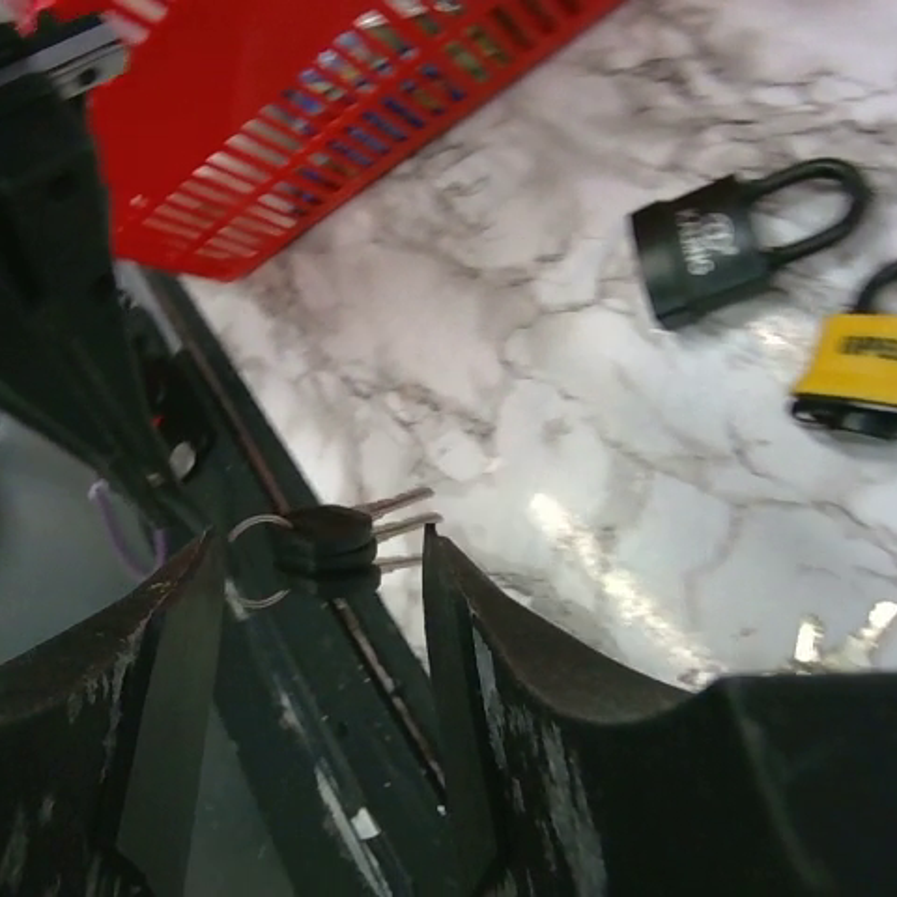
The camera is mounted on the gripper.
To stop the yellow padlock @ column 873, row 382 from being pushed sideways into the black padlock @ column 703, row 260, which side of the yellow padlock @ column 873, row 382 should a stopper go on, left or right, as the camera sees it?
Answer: left
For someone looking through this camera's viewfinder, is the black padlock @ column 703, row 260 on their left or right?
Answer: right
